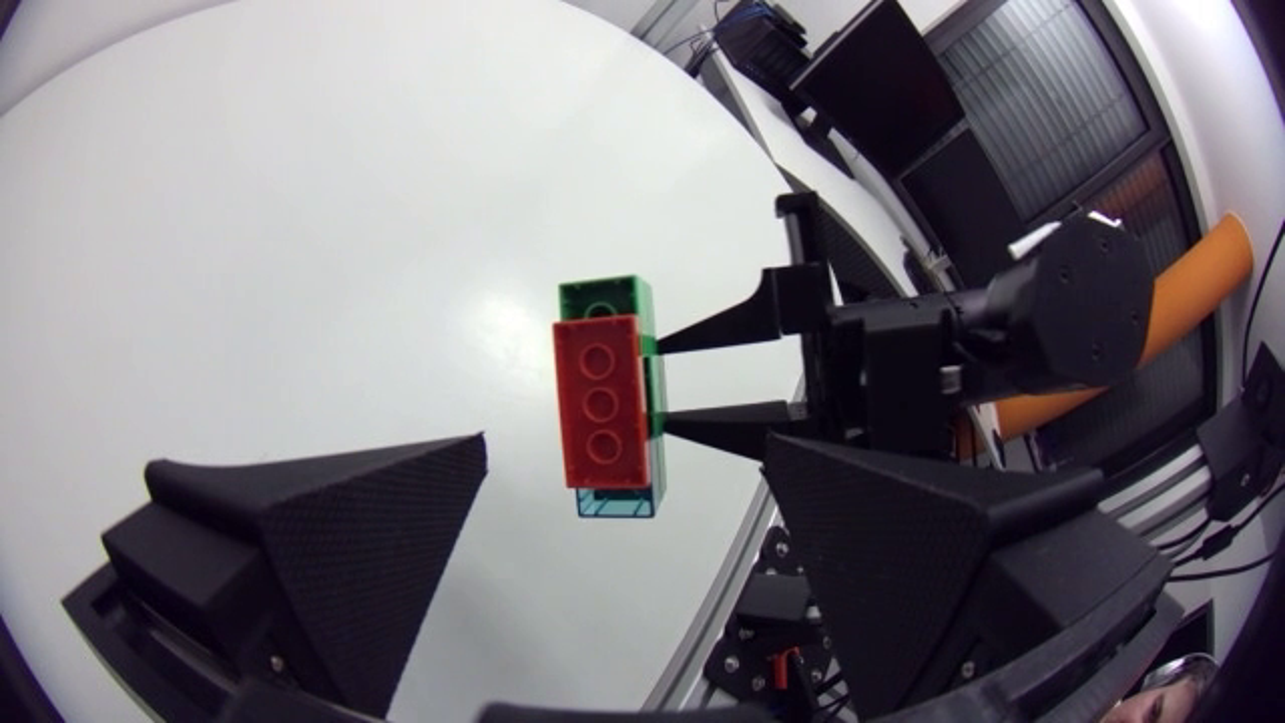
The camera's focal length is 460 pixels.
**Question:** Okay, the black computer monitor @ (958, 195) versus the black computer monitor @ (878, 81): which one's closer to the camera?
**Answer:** the black computer monitor @ (878, 81)

